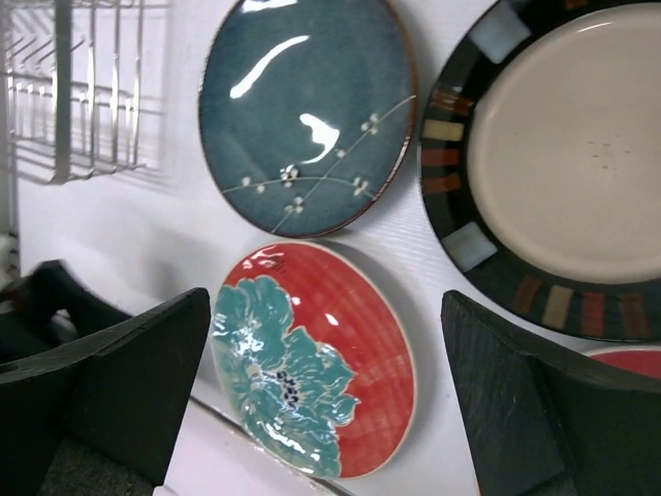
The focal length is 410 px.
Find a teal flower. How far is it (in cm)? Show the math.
Pixel: (285, 381)
Edges: (216, 303), (337, 442)
Apparent size = √((337 - 216)² + (442 - 303)²) = 184 px
Real size ≈ 17.5 cm
Depth = focal length · real size / apparent size = 410 · 17.5 / 184 = 39.0 cm
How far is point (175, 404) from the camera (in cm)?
11.8
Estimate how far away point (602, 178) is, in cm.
24.9
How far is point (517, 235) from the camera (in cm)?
26.9
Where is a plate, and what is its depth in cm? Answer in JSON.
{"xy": [308, 92], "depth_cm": 34.0}
